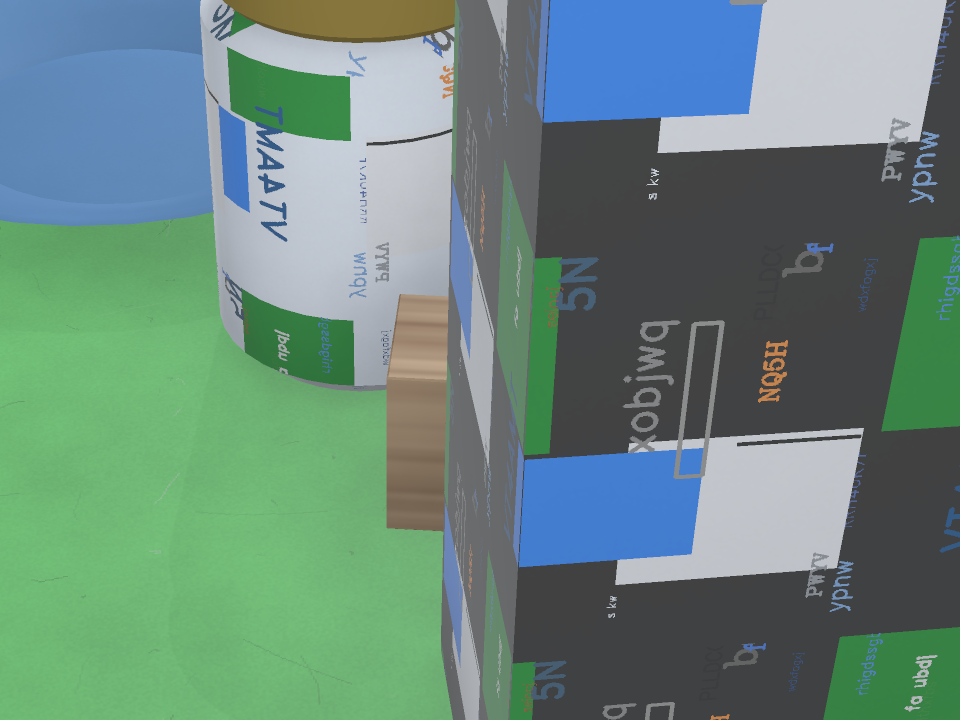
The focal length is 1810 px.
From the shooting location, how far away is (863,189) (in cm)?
20.8

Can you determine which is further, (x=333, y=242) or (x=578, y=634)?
(x=333, y=242)

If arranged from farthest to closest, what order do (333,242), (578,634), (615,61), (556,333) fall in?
1. (333,242)
2. (578,634)
3. (556,333)
4. (615,61)

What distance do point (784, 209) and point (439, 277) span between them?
7.34 inches

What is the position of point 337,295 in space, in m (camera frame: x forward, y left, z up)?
(0.386, 0.030, 0.014)

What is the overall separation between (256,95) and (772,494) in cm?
17.0

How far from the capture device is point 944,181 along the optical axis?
0.686ft

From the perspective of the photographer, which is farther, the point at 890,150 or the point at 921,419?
the point at 921,419

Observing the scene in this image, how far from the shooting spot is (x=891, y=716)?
0.263 metres

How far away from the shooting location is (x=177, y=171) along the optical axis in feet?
1.567

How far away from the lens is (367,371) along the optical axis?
398mm

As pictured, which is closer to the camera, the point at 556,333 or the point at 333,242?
the point at 556,333

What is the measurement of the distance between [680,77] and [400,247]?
0.188m

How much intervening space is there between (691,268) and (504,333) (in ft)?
0.107

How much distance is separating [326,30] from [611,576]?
0.508ft

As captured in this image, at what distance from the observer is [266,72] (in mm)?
360

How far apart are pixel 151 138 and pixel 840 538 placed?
0.978ft

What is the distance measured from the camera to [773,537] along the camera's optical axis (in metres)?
0.239

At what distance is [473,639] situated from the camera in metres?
0.289

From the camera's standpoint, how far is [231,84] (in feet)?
1.210

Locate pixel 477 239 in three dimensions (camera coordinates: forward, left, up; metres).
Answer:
(0.256, 0.000, 0.017)

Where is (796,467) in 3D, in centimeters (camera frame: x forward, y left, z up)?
(23.2, -4.1, -1.4)

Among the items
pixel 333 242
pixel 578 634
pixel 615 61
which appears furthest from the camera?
pixel 333 242
